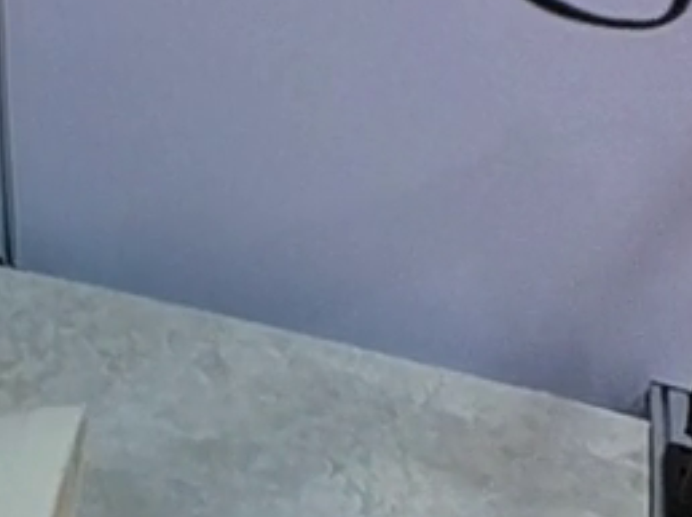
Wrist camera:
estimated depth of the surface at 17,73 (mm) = 942
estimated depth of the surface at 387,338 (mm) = 931
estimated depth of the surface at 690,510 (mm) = 653
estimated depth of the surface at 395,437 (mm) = 736
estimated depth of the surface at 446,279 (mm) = 894
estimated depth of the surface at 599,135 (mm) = 809
